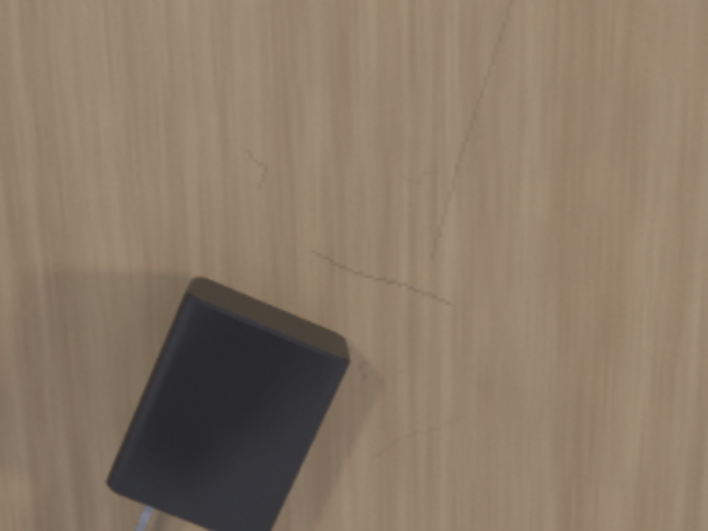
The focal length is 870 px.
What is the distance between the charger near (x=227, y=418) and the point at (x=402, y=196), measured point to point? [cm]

5.0

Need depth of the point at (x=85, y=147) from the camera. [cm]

15.3

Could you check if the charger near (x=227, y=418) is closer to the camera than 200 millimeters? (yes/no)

Yes.

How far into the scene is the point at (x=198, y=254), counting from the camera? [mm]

158

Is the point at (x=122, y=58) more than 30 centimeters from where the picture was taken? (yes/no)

No.

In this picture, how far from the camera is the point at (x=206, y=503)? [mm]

150

